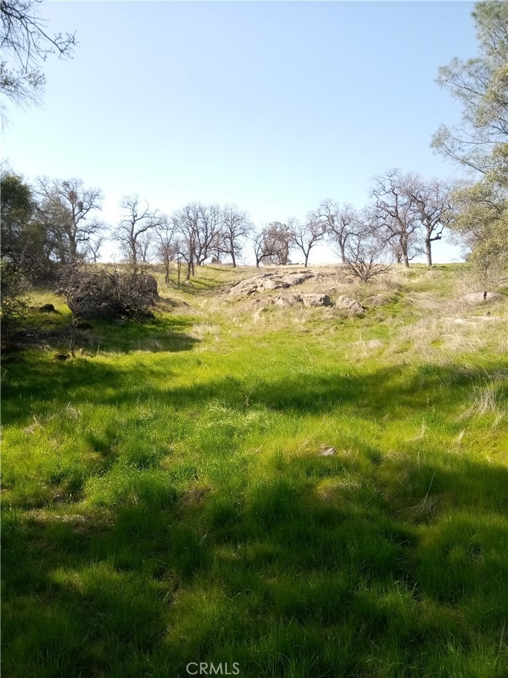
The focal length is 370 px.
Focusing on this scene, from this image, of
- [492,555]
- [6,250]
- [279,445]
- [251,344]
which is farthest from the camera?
[251,344]

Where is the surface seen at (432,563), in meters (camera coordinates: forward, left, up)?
(2.93, -1.41, -1.77)

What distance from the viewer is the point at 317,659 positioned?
2225mm

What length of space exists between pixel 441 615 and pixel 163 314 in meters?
21.9

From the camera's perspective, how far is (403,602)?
258 centimetres

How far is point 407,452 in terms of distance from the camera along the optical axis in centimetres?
481

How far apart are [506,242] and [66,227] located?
98.1ft

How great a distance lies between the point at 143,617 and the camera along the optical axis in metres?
2.62

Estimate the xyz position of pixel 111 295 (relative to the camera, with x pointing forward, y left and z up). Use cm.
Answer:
(1994, 766, 233)

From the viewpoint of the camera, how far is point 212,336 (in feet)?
54.1

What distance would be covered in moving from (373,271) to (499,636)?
26.7 meters

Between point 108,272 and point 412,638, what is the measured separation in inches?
899

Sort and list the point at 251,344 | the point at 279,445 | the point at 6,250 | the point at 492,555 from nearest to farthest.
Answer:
the point at 492,555 → the point at 279,445 → the point at 6,250 → the point at 251,344

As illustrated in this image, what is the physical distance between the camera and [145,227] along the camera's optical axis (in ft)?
151

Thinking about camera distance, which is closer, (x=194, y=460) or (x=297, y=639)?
(x=297, y=639)

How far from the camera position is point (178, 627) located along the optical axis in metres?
2.51

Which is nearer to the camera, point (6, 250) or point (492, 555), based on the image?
point (492, 555)

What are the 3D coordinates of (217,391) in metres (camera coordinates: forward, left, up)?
(8.05, 0.80, -1.14)

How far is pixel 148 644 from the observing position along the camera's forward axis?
246 cm

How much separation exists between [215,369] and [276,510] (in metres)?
6.45

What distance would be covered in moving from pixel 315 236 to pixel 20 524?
201 feet

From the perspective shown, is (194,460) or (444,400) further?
(444,400)

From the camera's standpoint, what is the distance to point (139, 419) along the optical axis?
6.43 metres
